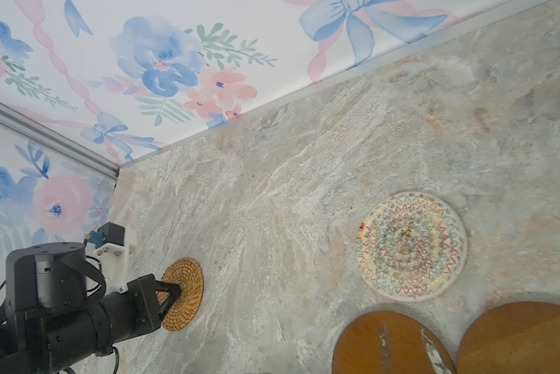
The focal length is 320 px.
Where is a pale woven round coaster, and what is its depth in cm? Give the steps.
Pixel: (412, 246)
Endpoints: (401, 192), (421, 300)
Size in the image = √((421 − 401)² + (300 − 192)²) = 110 px
Actual size ≈ 10.6 cm
Distance = focal length × actual size ÷ size in the image = 320 × 10.6 ÷ 110 = 30.8 cm
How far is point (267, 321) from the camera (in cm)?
39.7
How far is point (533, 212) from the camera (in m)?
0.28
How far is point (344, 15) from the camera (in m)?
0.41
